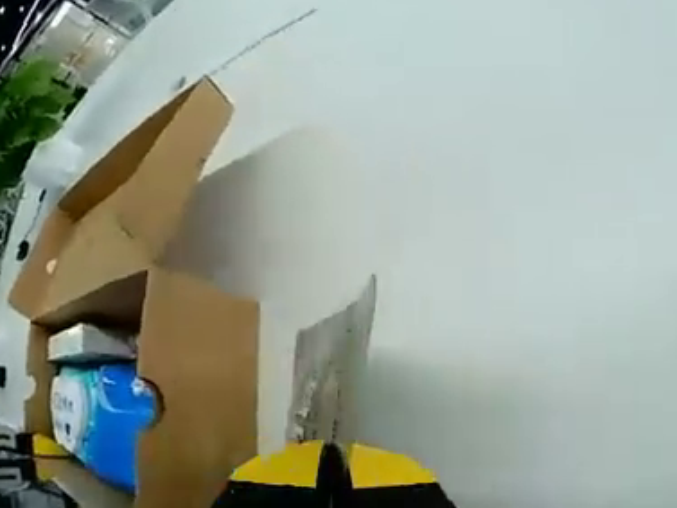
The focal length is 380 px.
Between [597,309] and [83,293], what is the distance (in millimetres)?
332

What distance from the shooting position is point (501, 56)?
0.221 m

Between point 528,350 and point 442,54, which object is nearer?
point 528,350

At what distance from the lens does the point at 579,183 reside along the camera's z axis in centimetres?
17.2

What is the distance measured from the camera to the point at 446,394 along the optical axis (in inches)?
6.98

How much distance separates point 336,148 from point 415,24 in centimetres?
13.5

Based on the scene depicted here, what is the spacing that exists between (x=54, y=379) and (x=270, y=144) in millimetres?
334

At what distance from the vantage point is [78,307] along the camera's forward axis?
0.264 m

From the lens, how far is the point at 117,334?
31.0 centimetres

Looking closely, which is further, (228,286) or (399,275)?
(228,286)

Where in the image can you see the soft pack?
[329,361]

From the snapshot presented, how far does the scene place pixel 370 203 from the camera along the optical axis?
24.0cm

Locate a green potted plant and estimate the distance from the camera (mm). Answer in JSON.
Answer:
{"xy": [11, 124], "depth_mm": 530}

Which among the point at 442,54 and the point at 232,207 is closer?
the point at 442,54

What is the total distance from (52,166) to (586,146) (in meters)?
0.930

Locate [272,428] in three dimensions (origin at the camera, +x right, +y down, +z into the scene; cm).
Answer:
(-4.2, 11.2, 22.3)

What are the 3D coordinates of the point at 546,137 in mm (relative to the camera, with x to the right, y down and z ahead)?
(121, -69, 189)

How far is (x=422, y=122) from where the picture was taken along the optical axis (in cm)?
23.8

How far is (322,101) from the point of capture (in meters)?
0.300

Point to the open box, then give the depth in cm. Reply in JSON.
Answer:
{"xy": [196, 376], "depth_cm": 19.6}

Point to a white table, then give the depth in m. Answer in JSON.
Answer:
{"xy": [577, 142], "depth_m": 0.178}
